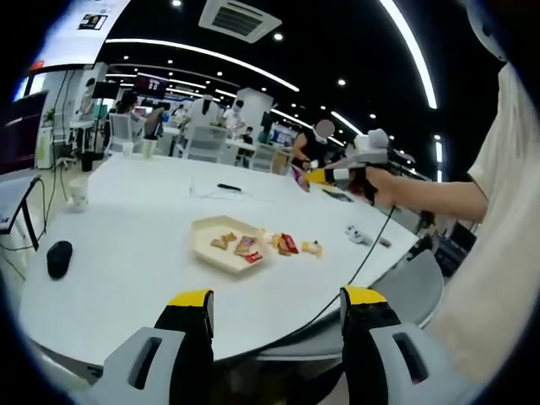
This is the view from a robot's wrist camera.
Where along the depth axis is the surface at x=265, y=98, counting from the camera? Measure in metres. 5.22
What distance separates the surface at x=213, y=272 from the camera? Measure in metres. 0.35
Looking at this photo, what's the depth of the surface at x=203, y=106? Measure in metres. 2.04
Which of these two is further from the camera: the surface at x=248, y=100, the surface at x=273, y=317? surface at x=248, y=100
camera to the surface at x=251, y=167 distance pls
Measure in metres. 3.14
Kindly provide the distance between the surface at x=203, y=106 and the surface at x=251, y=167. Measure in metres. 1.39
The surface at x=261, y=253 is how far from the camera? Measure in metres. 0.45
